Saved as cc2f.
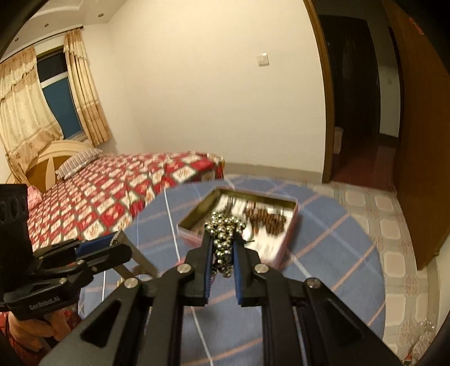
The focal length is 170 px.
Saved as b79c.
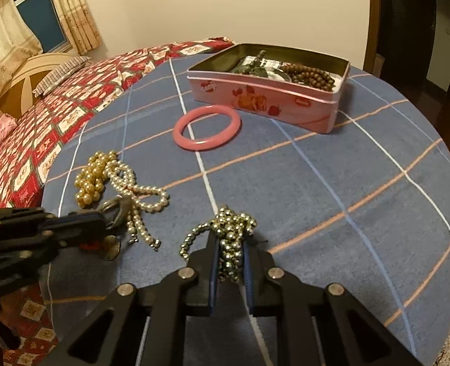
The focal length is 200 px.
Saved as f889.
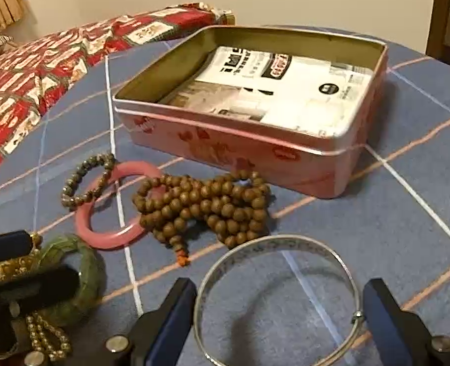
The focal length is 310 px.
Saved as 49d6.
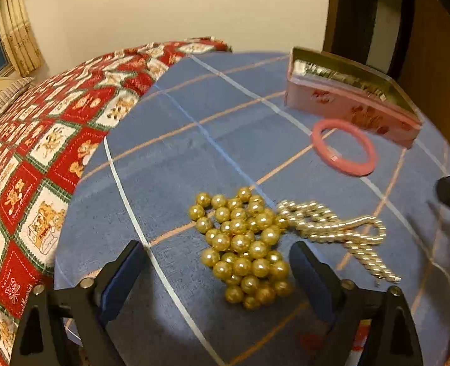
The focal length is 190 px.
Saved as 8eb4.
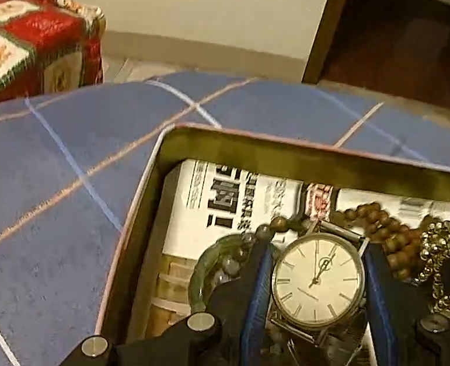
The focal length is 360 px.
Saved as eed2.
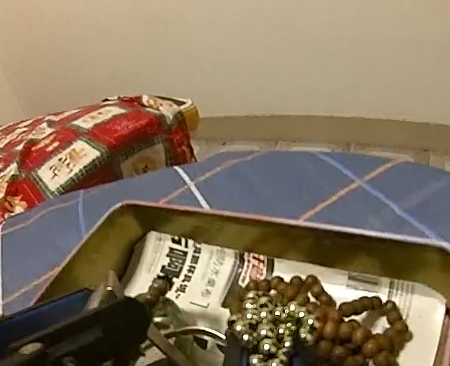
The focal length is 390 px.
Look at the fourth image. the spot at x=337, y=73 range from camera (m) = 0.3
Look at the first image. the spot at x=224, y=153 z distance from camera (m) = 1.7
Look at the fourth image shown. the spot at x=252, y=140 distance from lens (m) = 0.2
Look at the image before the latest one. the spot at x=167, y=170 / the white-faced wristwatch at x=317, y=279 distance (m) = 0.1
